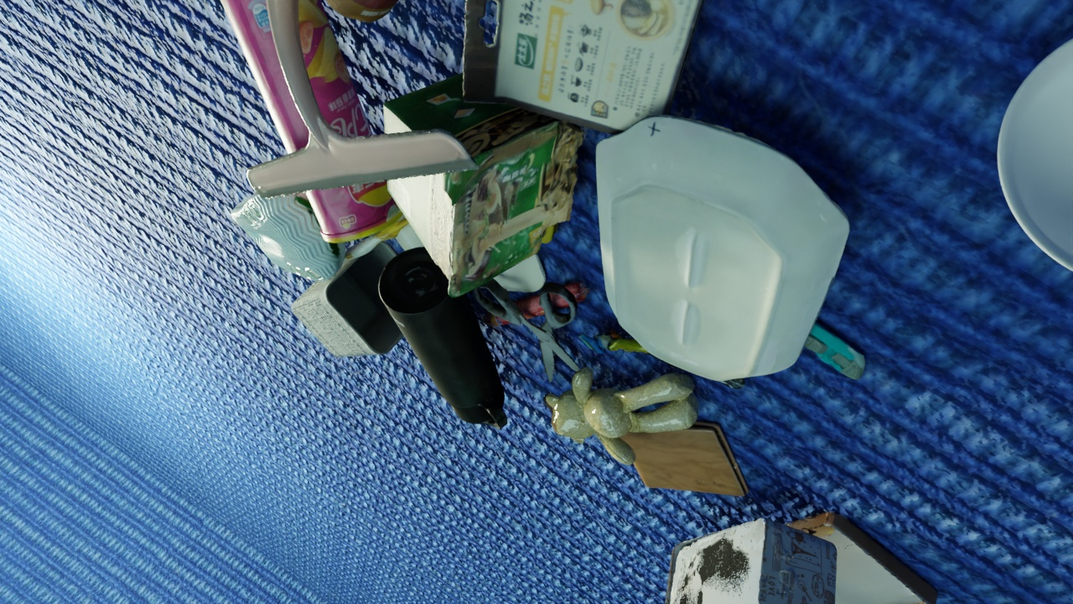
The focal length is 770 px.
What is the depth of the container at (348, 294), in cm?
80.8
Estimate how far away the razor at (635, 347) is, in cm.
65.2
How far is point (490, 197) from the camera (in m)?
0.48
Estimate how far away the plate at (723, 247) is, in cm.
52.1
